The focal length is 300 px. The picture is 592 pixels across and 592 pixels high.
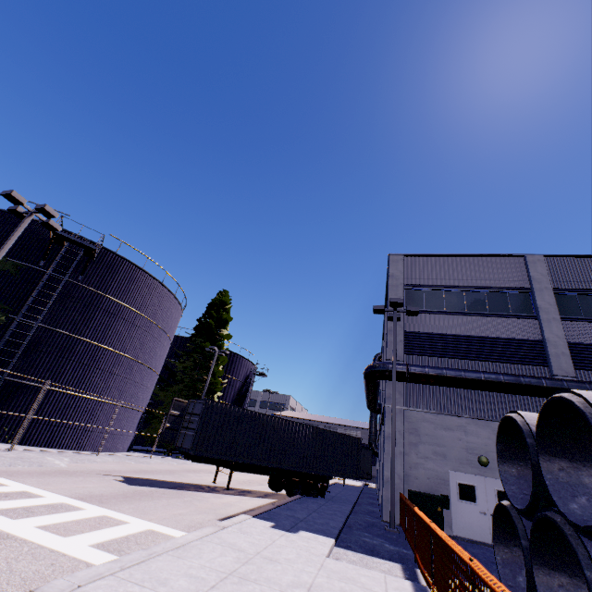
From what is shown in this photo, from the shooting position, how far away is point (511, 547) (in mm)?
7125

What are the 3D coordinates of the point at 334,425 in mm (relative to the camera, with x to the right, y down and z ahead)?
(7704, 25897, 59406)

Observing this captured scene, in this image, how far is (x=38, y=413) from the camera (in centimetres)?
1630

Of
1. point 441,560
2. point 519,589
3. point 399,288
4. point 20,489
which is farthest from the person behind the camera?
point 399,288

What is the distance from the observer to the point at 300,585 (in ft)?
16.1

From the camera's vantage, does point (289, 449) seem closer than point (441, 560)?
No

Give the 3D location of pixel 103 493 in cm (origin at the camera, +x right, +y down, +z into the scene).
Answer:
(-624, 639, 957)

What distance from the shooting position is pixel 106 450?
64.7 ft

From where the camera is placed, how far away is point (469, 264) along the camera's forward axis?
62.4 feet

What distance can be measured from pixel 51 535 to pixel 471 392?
1692 centimetres

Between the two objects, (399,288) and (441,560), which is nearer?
(441,560)

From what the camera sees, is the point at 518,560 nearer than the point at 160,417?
Yes

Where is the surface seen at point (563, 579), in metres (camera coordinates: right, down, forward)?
(4.79, 5.07, 5.30)

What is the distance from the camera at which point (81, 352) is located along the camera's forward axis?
60.1 ft

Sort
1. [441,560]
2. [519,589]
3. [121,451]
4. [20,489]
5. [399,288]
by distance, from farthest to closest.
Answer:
[121,451] → [399,288] → [20,489] → [519,589] → [441,560]

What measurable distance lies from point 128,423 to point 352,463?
53.1ft

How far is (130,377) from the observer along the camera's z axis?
21.3m

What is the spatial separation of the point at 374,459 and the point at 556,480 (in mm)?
57654

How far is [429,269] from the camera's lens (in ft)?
63.8

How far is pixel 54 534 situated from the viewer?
579 cm

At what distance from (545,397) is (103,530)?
17.4 m

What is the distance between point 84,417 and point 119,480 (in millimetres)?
8341

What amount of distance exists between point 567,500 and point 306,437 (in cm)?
1369
